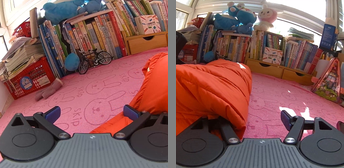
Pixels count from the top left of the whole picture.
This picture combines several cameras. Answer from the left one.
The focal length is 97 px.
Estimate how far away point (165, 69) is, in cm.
9.4
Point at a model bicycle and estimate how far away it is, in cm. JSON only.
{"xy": [94, 60], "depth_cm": 43.4}
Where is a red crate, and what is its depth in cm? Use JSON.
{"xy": [30, 80], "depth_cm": 44.1}
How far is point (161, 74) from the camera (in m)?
0.097
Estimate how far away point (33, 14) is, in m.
0.303
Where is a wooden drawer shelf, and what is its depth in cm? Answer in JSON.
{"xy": [157, 41], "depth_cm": 37.1}
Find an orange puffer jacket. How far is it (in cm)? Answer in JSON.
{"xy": [167, 84], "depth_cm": 8.5}
